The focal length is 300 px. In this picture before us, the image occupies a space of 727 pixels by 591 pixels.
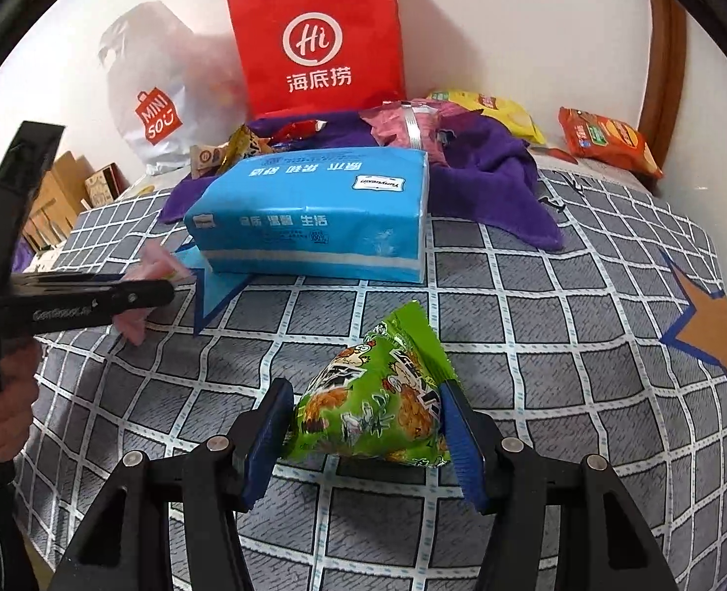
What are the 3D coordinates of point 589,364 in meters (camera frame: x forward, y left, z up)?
(0.132, -0.126, -0.037)

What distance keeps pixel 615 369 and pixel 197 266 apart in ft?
0.98

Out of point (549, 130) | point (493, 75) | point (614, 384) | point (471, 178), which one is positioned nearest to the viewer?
point (614, 384)

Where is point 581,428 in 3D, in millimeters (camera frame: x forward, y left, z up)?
(108, -105, -62)

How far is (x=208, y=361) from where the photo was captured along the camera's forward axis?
0.16 m

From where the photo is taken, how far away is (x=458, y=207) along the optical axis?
0.22 metres

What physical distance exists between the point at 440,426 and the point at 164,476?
0.307 ft

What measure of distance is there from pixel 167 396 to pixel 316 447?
111 mm

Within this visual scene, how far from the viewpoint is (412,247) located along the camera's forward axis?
159mm

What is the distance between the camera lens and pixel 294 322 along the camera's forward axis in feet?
0.57

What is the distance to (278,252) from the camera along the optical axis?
0.600 ft

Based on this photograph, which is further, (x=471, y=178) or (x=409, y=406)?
(x=471, y=178)

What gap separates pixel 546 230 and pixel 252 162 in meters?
0.23

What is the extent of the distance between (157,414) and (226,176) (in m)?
0.17

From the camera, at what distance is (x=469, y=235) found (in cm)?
21.2

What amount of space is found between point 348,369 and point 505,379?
8.5cm

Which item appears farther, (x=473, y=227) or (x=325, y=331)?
(x=473, y=227)

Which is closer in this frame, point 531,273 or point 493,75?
point 531,273

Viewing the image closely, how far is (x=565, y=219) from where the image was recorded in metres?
0.21

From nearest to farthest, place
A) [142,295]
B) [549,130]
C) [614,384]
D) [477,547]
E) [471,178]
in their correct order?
1. [477,547]
2. [614,384]
3. [142,295]
4. [471,178]
5. [549,130]

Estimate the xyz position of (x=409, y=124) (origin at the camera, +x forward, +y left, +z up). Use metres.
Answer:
(0.232, -0.039, 0.148)

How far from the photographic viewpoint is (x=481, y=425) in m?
0.08

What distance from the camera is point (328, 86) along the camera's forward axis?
0.35m
